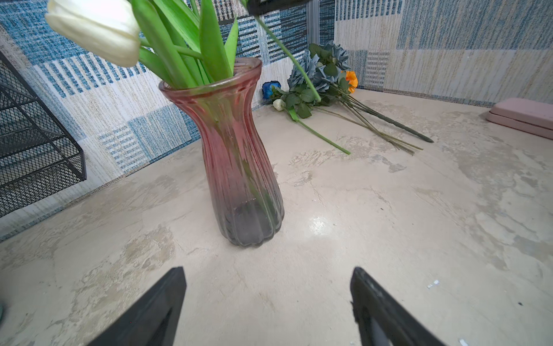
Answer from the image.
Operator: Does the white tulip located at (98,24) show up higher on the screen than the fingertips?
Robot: Yes
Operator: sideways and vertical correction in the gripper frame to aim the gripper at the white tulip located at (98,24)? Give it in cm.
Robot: 8.1 to the left, 10.4 up
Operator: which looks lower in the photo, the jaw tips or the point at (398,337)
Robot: The point at (398,337)
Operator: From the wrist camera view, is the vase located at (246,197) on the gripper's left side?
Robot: Yes
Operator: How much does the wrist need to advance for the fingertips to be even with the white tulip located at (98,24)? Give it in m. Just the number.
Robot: 0.055
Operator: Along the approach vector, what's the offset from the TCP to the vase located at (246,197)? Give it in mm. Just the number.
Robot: 135
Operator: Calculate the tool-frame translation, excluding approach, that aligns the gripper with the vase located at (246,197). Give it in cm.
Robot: 2.1 to the left, 4.9 down
